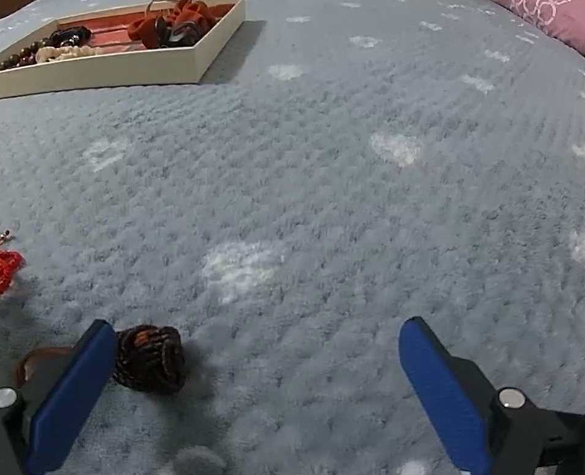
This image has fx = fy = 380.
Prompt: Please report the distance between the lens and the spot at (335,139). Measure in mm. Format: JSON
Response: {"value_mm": 240}

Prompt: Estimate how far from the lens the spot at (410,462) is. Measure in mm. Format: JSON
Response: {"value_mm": 103}

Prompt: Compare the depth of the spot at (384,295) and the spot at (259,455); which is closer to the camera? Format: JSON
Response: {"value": "spot at (259,455)"}

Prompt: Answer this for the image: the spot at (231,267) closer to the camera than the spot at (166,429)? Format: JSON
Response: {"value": false}

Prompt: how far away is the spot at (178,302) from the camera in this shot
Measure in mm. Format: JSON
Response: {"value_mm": 149}

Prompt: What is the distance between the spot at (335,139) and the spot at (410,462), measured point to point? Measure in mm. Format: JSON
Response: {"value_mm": 194}

